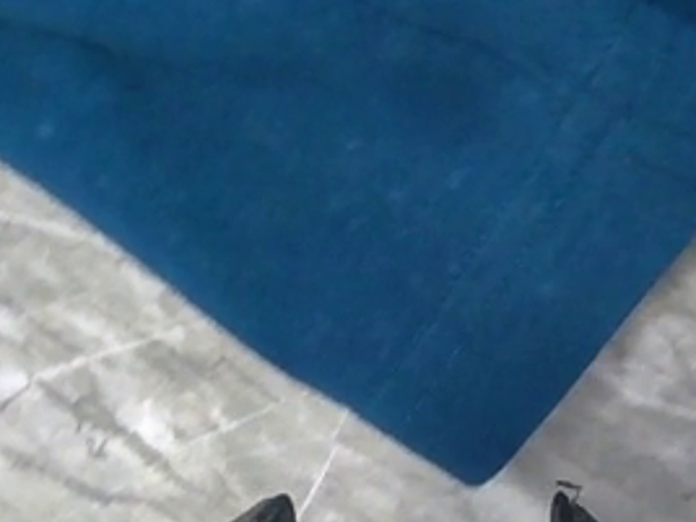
Need the closer of pixel (523, 372) and pixel (606, 16) to the camera.
Pixel (606, 16) is closest.
Depth of pixel (50, 349) from the viewer (mm)?
Looks like 199 millimetres.
How far does the camera sit from pixel (315, 377) (mm)?
177 millimetres.
Along the viewing direction, how far away is pixel (403, 346) (mm)?
Estimated at 170 millimetres.
is pixel (629, 502) further away than 400 millimetres from cam
(yes/no)
No.
Find the distance between pixel (523, 372) and pixel (50, 349). (in mm)
Around 91 millimetres.
